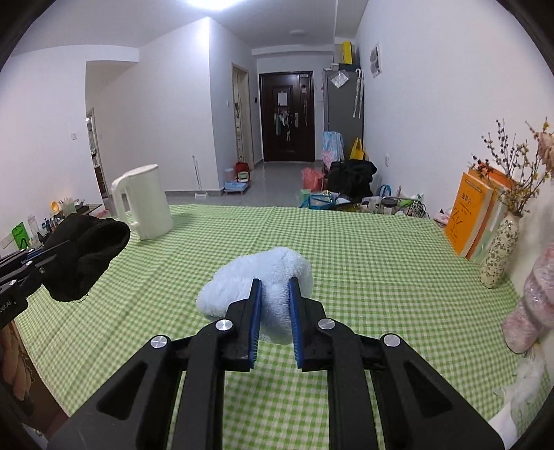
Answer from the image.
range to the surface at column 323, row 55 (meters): 3.24
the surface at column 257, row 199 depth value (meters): 2.74
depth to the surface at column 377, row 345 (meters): 0.07
